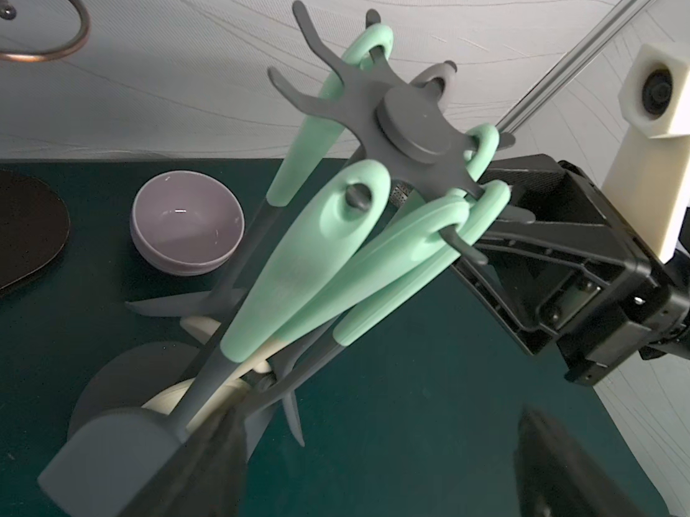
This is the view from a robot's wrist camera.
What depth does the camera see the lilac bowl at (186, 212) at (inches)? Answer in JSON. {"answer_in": 19.2}
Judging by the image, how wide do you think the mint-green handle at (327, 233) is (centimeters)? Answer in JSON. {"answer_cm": 1.8}
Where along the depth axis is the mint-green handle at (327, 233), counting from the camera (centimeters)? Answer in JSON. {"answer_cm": 11.8}
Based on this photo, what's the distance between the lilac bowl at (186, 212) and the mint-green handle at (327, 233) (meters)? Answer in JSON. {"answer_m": 0.426}
